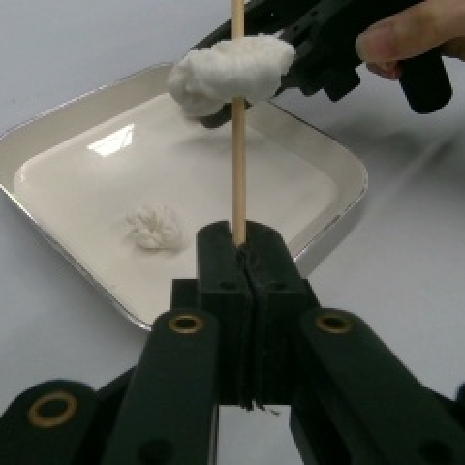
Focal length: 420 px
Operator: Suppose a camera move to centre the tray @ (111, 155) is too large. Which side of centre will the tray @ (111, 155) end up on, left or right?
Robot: right
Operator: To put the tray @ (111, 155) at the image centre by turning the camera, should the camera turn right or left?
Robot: left
